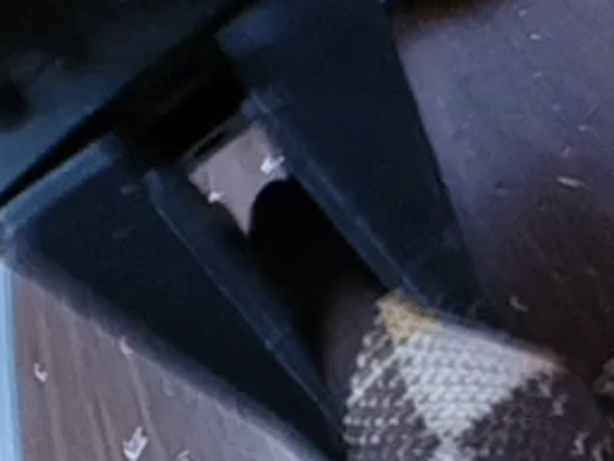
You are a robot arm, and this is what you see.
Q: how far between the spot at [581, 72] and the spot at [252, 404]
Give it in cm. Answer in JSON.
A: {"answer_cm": 10.5}
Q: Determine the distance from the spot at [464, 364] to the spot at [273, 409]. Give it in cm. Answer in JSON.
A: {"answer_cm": 2.6}
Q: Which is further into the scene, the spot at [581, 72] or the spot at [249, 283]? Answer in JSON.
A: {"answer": "spot at [581, 72]"}
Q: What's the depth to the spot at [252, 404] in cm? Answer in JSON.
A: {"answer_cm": 10.6}
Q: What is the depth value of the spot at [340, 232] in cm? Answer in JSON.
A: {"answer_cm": 10.6}
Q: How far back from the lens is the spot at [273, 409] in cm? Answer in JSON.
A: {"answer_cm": 10.6}
